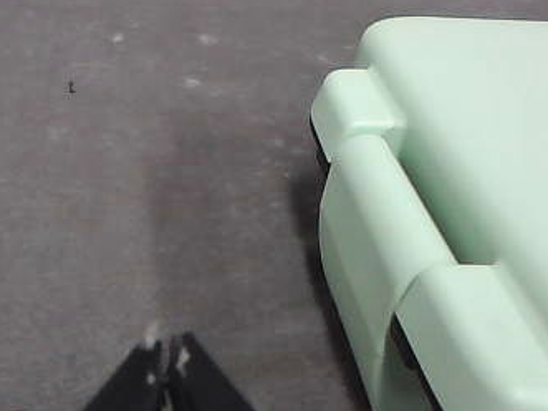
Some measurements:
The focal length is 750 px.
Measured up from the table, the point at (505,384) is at 0.077 m.
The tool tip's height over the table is 0.110 m.
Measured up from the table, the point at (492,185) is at 0.085 m.
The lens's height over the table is 0.206 m.
